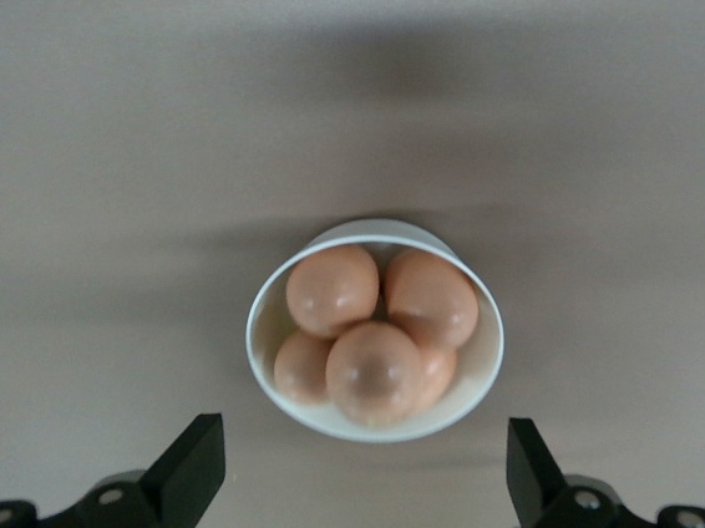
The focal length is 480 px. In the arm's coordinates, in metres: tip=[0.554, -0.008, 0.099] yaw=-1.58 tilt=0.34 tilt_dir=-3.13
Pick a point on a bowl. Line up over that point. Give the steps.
Bowl: at (383, 237)
Spot straight below the gripper: (373, 349)
Gap right in the image ≈ 0.005 m
Gap up in the image ≈ 0.038 m
Image right, in the arm's axes = (cos(yaw), sin(yaw)) = (cos(-1.58), sin(-1.58)) = (-0.009, -1.000)
Image up, in the arm's axes = (-sin(yaw), cos(yaw)) = (1.000, -0.009)
Move = gap right × image right + gap up × image up = 0.005 × (-0.009, -1.000) + 0.038 × (1.000, -0.009) = (0.038, -0.005) m
New position = tip + move = (0.554, -0.008) + (0.038, -0.005) = (0.592, -0.013) m
Distance to move = √(0.038² + (-0.005)²) = 0.038 m
Lined up before moving (within 0.02 m)? 0.038 ≥ 0.02, so no
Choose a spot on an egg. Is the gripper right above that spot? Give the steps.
Egg: at (333, 284)
Spot straight below the gripper: (373, 349)
Gap right in the image ≈ -0.017 m
Gap up in the image ≈ 0.022 m
Image right, in the arm's axes = (cos(yaw), sin(yaw)) = (cos(-1.58), sin(-1.58)) = (-0.009, -1.000)
Image up, in the arm's axes = (-sin(yaw), cos(yaw)) = (1.000, -0.009)
Move = gap right × image right + gap up × image up = -0.017 × (-0.009, -1.000) + 0.022 × (1.000, -0.009) = (0.022, 0.017) m
New position = tip + move = (0.554, -0.008) + (0.022, 0.017) = (0.576, 0.009) m
Distance to move = √(0.022² + 0.017²) = 0.028 m
Lined up (within 0.02 m)? 0.028 ≥ 0.02, so no
